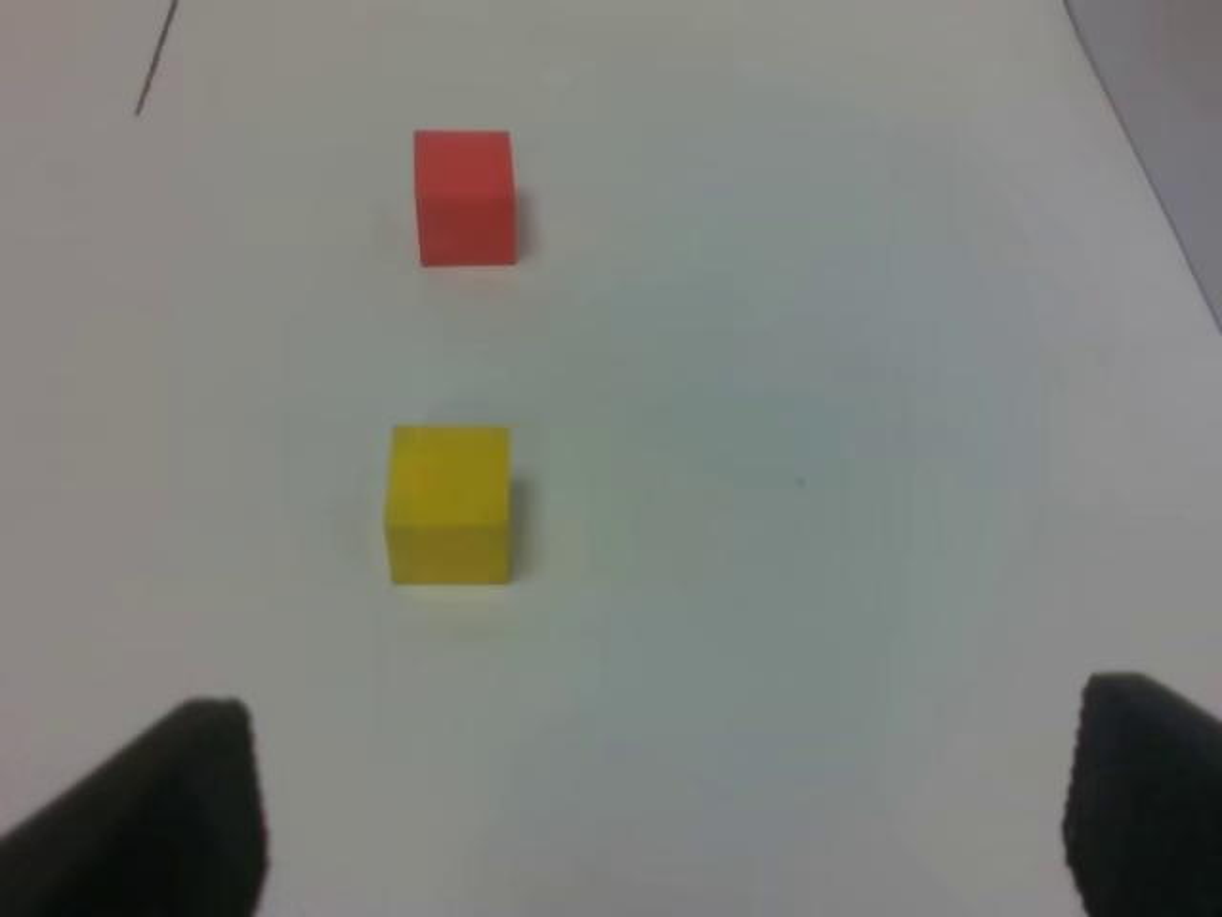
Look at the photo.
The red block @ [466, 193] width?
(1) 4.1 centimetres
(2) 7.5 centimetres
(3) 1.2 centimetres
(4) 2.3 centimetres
(1) 4.1 centimetres
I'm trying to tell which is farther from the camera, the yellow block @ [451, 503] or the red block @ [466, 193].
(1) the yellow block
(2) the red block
(2) the red block
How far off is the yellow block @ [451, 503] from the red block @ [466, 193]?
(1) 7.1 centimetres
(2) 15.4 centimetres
(2) 15.4 centimetres
